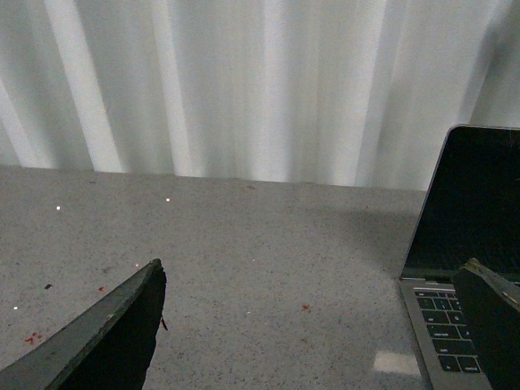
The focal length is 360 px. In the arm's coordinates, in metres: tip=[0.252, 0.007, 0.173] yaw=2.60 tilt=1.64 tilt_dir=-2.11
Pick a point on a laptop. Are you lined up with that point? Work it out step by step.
Laptop: pixel (484, 220)
Where the gripper would land if lowered vertically: below the image
Gap right in the image ≈ 0.212 m
Gap up in the image ≈ 0.244 m
Image right, in the arm's axes = (cos(yaw), sin(yaw)) = (cos(2.60), sin(2.60)) = (-0.857, 0.516)
Image up, in the arm's axes = (-sin(yaw), cos(yaw)) = (-0.516, -0.857)
Move = gap right · image right + gap up · image up = 0.212 · (-0.857, 0.516) + 0.244 · (-0.516, -0.857) = (-0.308, -0.100) m
Target = tip + move = (0.252, 0.007) + (-0.308, -0.100) = (-0.056, -0.093) m
Distance to move = √((-0.308)² + (-0.100)²) = 0.324 m
Lined up (within 0.02 m)? 0.324 ≥ 0.02, so no
